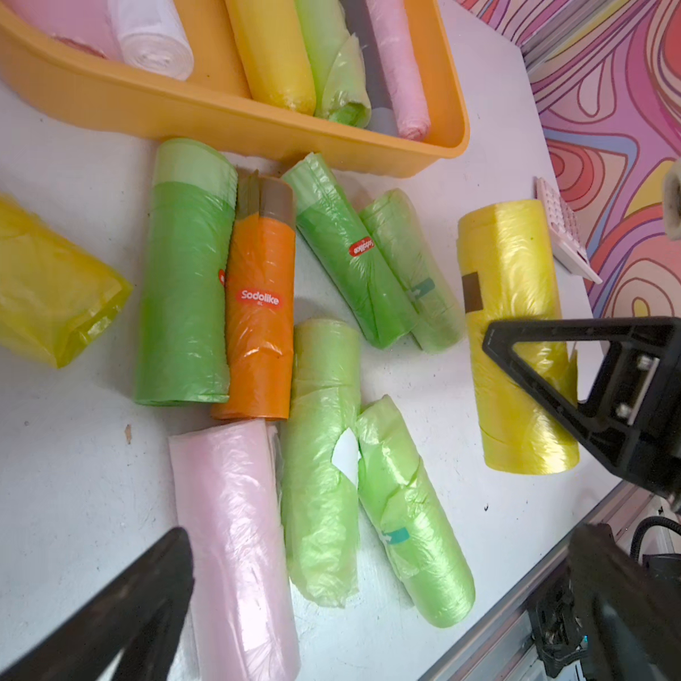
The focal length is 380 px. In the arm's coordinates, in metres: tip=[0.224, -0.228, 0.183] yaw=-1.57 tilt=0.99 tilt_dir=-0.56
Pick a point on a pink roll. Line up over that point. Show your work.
Pink roll: at (221, 459)
Going straight down, the gripper lands at: (213, 509)
Error right in the image: about 0.000 m
Error up in the image: about 0.022 m
Image right, in the arm's axes = (cos(yaw), sin(yaw)) = (cos(-1.57), sin(-1.57)) = (0.001, -1.000)
Image up, in the arm's axes = (-sin(yaw), cos(yaw)) = (1.000, 0.001)
Move = error right * image right + error up * image up = 0.000 * (0.001, -1.000) + 0.022 * (1.000, 0.001) = (0.022, 0.000) m
Target = tip + move = (0.224, -0.228) + (0.022, 0.000) = (0.246, -0.228) m
Distance to move = sqrt(0.022^2 + 0.000^2) = 0.022 m
Already lined up (within 0.02 m)? 0.022 >= 0.02, so no
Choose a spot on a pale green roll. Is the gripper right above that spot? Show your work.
Pale green roll: at (399, 497)
Going straight down, the gripper lands at: (213, 509)
Error right in the image: about 0.122 m
Error up in the image: about 0.001 m
Image right, in the arm's axes = (cos(yaw), sin(yaw)) = (cos(-1.57), sin(-1.57)) = (0.001, -1.000)
Image up, in the arm's axes = (-sin(yaw), cos(yaw)) = (1.000, 0.001)
Move = error right * image right + error up * image up = 0.122 * (0.001, -1.000) + 0.001 * (1.000, 0.001) = (0.001, -0.122) m
Target = tip + move = (0.224, -0.228) + (0.001, -0.122) = (0.225, -0.350) m
Distance to move = sqrt(0.001^2 + (-0.122)^2) = 0.122 m
Lined up (within 0.02 m)? 0.122 >= 0.02, so no
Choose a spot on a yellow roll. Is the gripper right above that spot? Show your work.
Yellow roll: at (505, 251)
Going straight down, the gripper lands at: (213, 509)
Error right in the image: about 0.091 m
Error up in the image: about 0.116 m
Image right, in the arm's axes = (cos(yaw), sin(yaw)) = (cos(-1.57), sin(-1.57)) = (0.001, -1.000)
Image up, in the arm's axes = (-sin(yaw), cos(yaw)) = (1.000, 0.001)
Move = error right * image right + error up * image up = 0.091 * (0.001, -1.000) + 0.116 * (1.000, 0.001) = (0.116, -0.091) m
Target = tip + move = (0.224, -0.228) + (0.116, -0.091) = (0.340, -0.319) m
Distance to move = sqrt(0.116^2 + (-0.091)^2) = 0.147 m
Lined up (within 0.02 m)? 0.147 >= 0.02, so no
